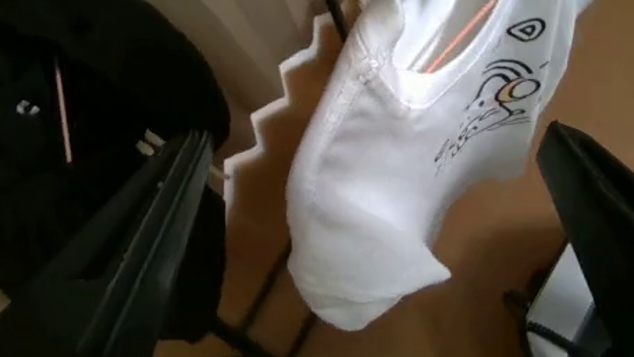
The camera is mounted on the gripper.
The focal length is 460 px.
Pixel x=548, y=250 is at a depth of 1.164 metres.
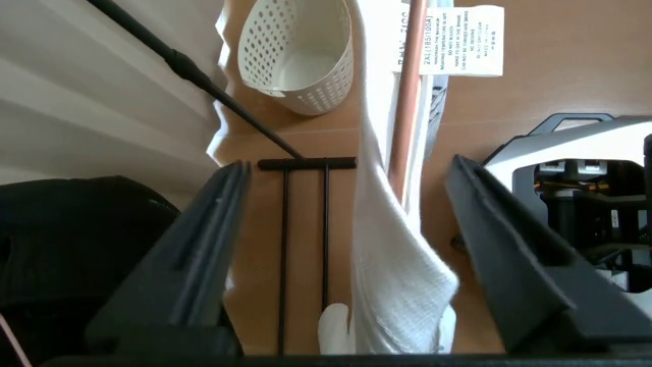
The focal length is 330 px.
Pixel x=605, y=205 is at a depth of 0.845 metres.
